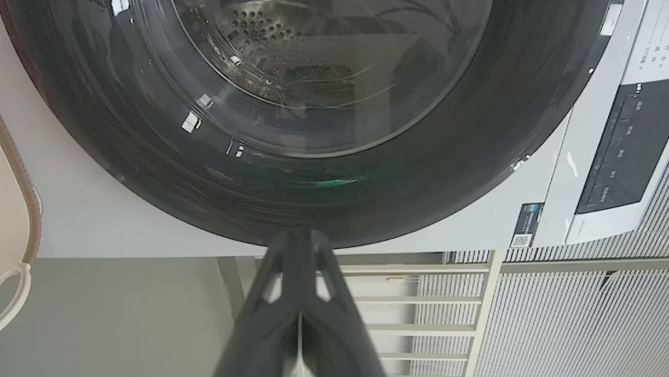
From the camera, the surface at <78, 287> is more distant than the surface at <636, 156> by 11.3 in.
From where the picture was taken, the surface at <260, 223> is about 17.9 in away.
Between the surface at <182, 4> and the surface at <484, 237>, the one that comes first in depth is the surface at <182, 4>.
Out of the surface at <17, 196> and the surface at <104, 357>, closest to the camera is the surface at <17, 196>.
